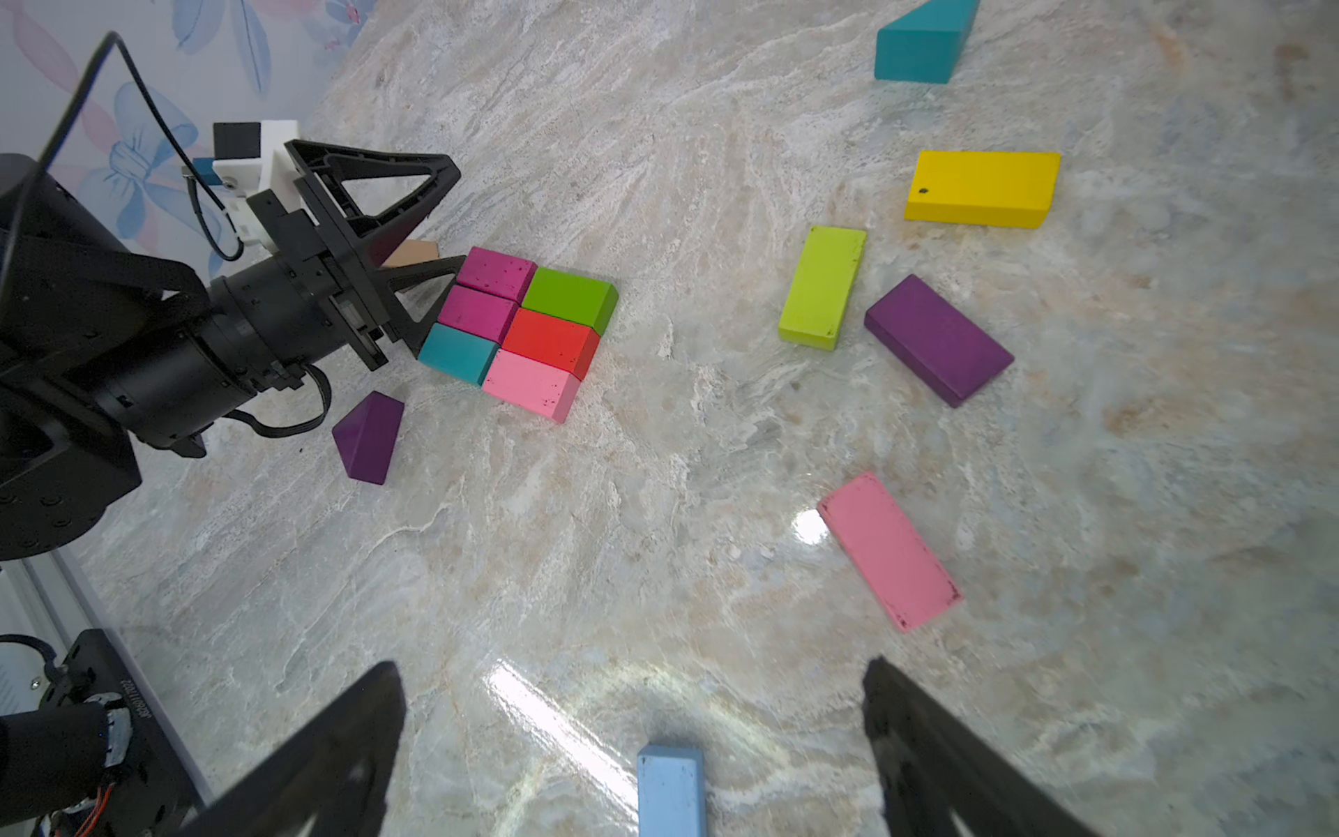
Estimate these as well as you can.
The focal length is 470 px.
### Find the depth of the blue brick at (669, 789).
a) 0.209 metres b) 0.115 metres c) 0.064 metres
a

### Find the depth of the pink brick at (890, 549).
a) 0.046 metres b) 0.206 metres c) 0.097 metres
b

### From this photo, how wide is the pink brick at (890, 549)?
a) 0.030 metres b) 0.007 metres c) 0.015 metres
a

